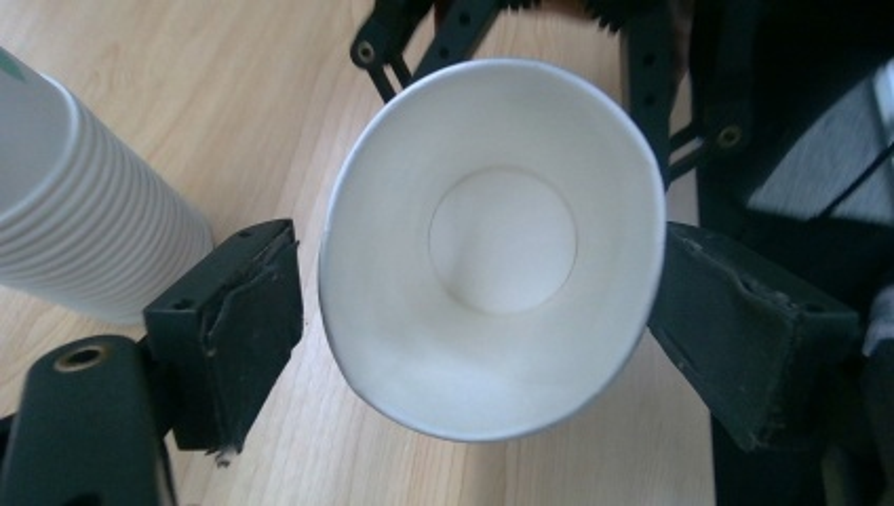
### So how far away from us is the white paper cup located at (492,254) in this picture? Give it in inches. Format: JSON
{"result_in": 4.4}

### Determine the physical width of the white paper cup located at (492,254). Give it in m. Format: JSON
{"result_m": 0.063}

